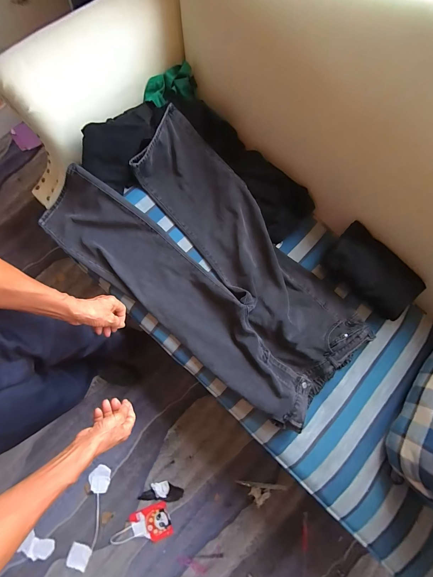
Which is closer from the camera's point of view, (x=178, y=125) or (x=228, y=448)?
(x=178, y=125)

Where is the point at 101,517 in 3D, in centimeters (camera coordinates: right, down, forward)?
(-45.9, 91.5, 98.5)

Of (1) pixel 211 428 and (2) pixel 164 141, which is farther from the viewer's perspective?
(1) pixel 211 428

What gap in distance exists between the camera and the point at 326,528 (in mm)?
986

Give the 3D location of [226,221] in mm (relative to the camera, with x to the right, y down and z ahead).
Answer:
(32, -212, 786)

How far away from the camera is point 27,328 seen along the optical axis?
1.421 ft

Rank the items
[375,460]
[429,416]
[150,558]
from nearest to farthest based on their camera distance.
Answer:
[429,416], [375,460], [150,558]

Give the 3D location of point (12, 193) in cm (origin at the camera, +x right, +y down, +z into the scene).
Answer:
(-96.9, -45.0, 117.1)

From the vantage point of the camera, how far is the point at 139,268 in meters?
0.748

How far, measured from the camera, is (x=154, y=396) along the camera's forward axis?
1.076m

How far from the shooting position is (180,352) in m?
0.742

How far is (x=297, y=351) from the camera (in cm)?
70.5

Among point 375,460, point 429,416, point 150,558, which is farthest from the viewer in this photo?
point 150,558

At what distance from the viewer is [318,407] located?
2.352ft

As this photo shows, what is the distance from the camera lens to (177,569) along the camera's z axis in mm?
969

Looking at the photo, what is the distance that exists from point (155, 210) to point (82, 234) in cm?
23.3

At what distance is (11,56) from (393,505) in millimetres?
1477

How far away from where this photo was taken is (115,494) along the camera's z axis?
1.012 m

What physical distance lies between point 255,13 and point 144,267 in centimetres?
80.1

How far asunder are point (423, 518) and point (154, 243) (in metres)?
1.050

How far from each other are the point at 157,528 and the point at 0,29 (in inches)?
79.49

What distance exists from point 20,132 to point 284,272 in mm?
1427

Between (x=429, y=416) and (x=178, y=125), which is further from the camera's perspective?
(x=178, y=125)
